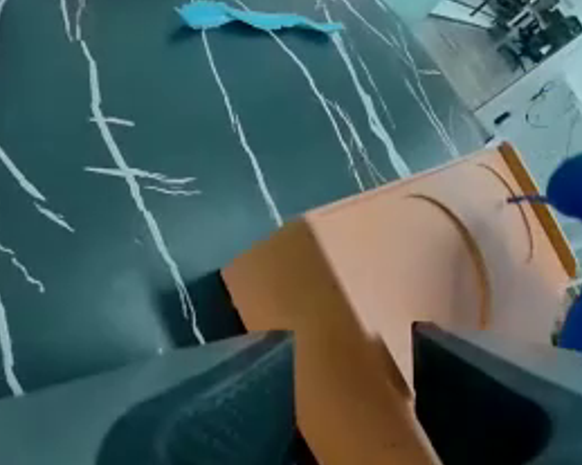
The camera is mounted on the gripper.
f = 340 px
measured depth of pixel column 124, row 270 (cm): 15.6
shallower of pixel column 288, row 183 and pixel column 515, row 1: pixel column 288, row 183
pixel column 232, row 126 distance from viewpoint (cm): 21.3
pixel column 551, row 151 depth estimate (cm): 165.8
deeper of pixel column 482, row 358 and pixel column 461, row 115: pixel column 461, row 115
